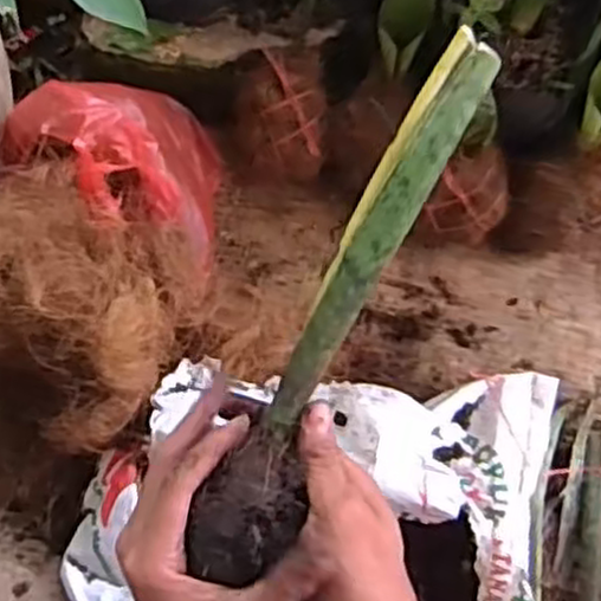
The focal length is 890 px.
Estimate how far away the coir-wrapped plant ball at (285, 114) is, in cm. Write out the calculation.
Opposite edges: (280, 49), (280, 180)
Real size ≈ 11.4 cm
Apparent size = 180 - 49 = 131 px
Distance = focal length * real size / apparent size = 890 * 11.4 / 131 = 77.5 cm
